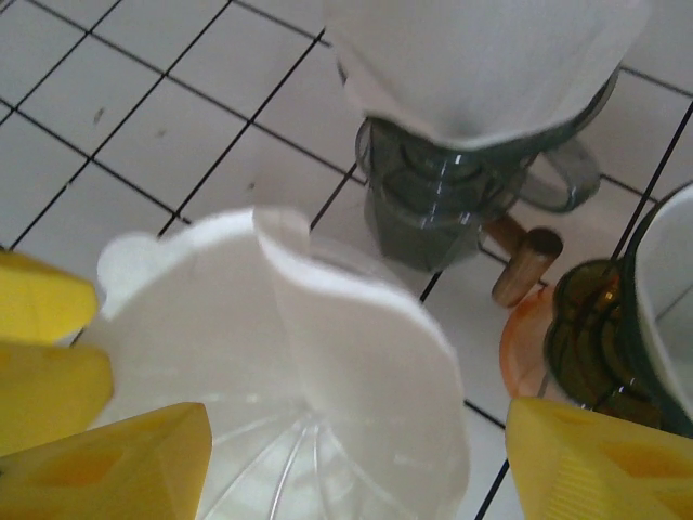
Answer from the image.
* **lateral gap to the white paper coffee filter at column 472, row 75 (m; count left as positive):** -0.058
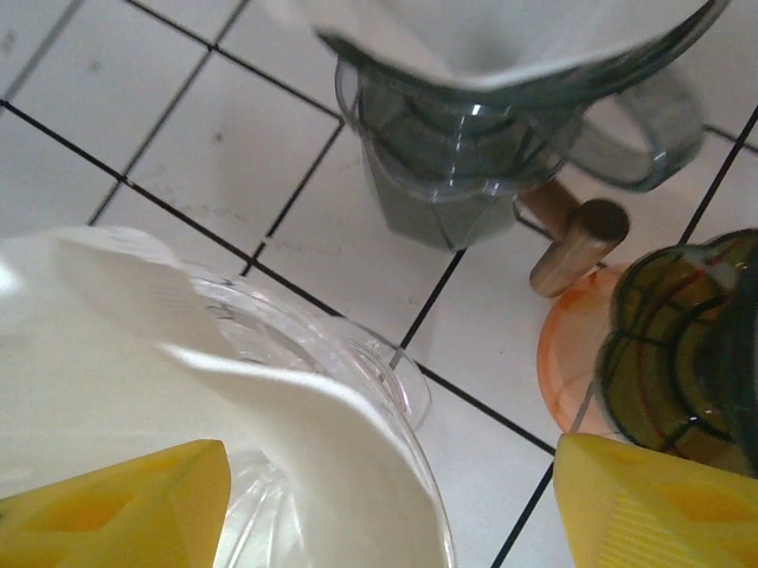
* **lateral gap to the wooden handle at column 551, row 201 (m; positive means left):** -0.064
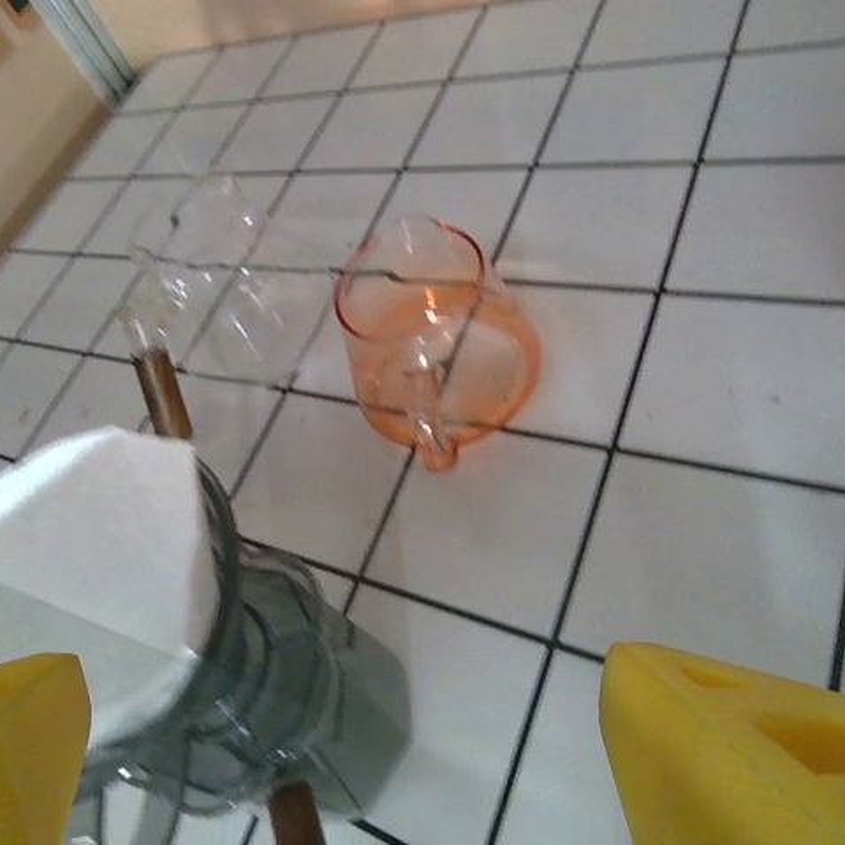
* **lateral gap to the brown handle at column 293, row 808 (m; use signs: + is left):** 0.013
